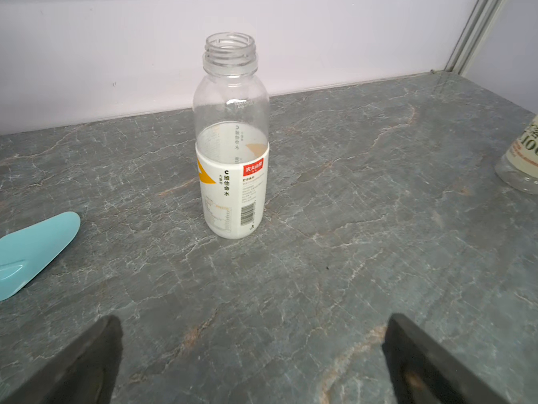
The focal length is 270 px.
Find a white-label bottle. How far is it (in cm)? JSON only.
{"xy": [231, 173], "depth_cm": 22.7}
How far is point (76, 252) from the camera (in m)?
0.282
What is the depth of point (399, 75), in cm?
65.8
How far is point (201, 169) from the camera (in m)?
0.242
